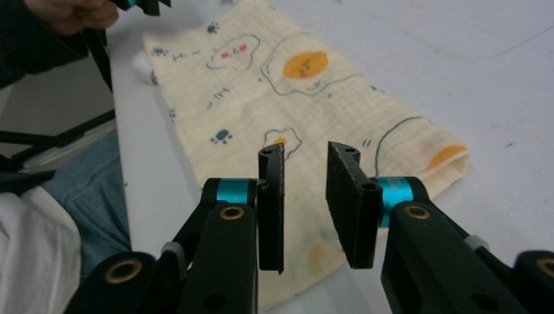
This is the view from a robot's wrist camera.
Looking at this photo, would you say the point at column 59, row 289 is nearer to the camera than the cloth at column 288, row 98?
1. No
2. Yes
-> 1. No
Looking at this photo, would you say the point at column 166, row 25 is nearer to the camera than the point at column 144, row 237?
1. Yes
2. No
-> 2. No
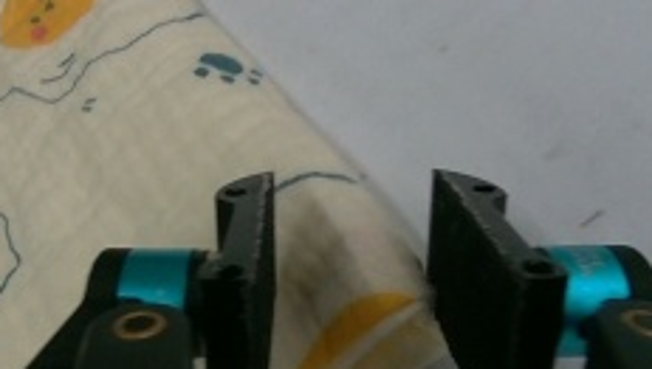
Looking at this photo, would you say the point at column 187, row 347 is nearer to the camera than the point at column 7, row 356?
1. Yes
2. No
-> 1. Yes
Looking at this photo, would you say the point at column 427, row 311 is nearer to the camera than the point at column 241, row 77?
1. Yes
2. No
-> 1. Yes
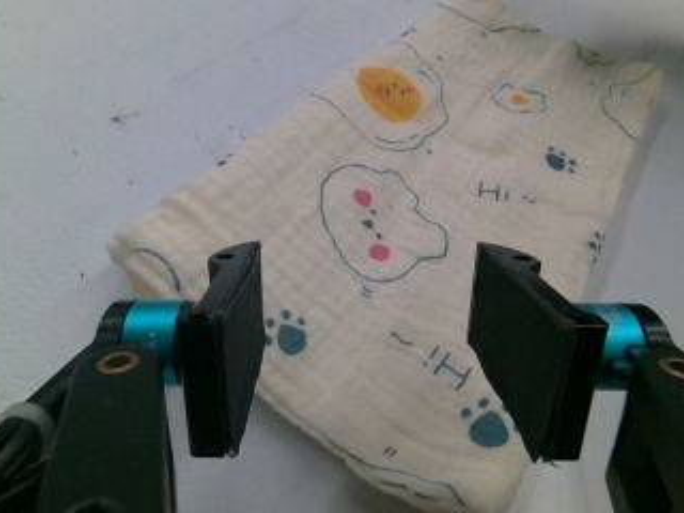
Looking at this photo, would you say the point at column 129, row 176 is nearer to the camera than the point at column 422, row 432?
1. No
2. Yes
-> 1. No
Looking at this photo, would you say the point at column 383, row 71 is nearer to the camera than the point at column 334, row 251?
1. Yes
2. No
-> 2. No
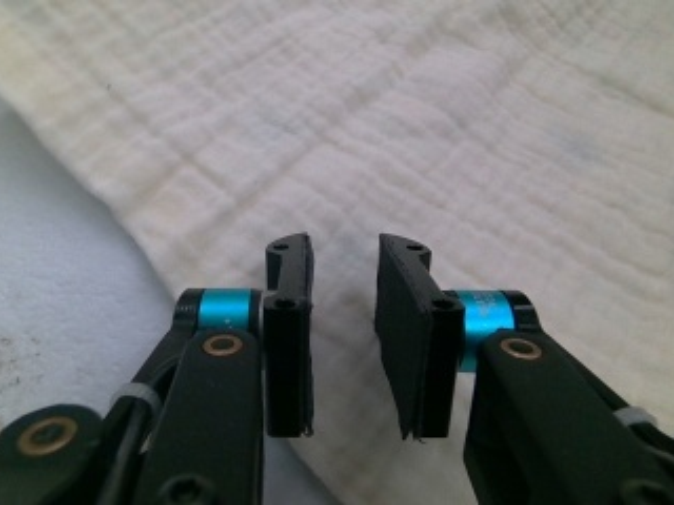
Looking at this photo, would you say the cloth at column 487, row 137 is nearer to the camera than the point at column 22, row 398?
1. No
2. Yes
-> 1. No
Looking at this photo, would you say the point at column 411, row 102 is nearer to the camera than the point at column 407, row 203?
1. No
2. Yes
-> 1. No
